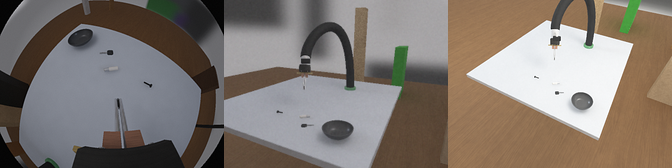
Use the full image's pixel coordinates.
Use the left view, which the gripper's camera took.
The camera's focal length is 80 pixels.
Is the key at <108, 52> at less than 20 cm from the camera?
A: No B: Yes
A
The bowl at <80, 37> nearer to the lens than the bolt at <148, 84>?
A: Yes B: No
B
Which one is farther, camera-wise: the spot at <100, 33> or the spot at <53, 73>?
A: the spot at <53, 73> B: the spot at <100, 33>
B
